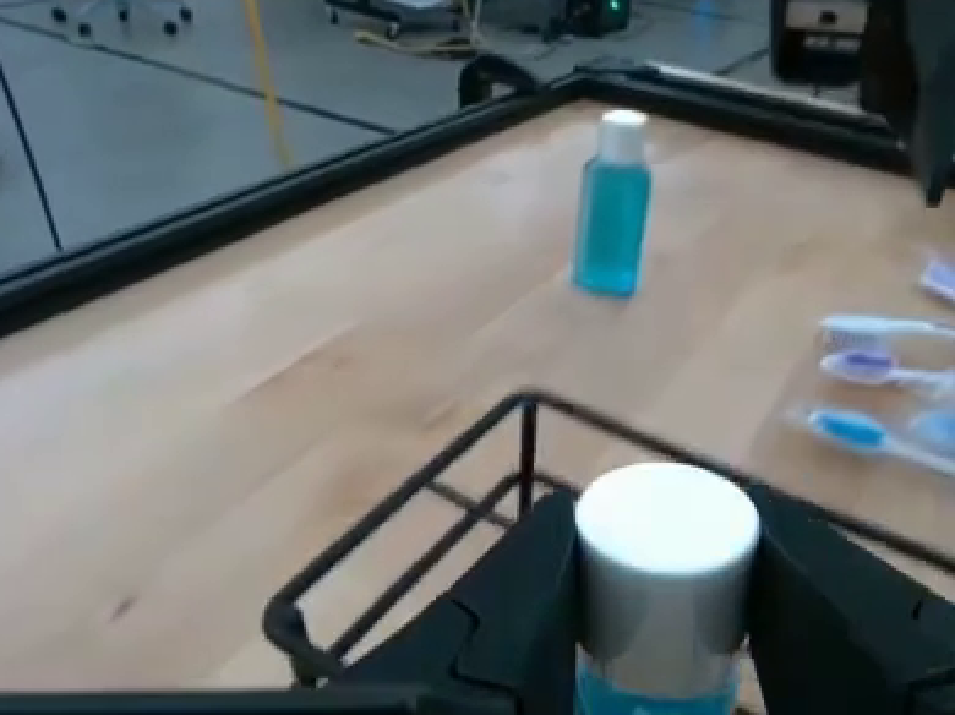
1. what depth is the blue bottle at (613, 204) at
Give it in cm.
39.1 centimeters
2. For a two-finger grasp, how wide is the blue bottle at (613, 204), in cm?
3.4 centimeters
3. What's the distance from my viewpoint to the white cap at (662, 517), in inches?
3.8 inches
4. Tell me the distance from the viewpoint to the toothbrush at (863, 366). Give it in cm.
35.9 centimeters
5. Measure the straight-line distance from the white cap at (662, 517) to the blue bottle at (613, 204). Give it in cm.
31.3 centimeters
